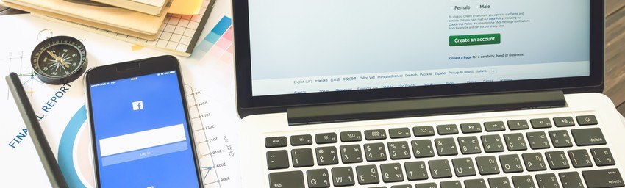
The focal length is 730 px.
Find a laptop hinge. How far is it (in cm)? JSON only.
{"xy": [423, 106], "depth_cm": 59.3}
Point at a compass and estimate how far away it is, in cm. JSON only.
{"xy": [59, 59], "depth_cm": 65.2}
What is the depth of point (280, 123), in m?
0.58
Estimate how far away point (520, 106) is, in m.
0.60
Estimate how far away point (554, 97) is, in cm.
59.9
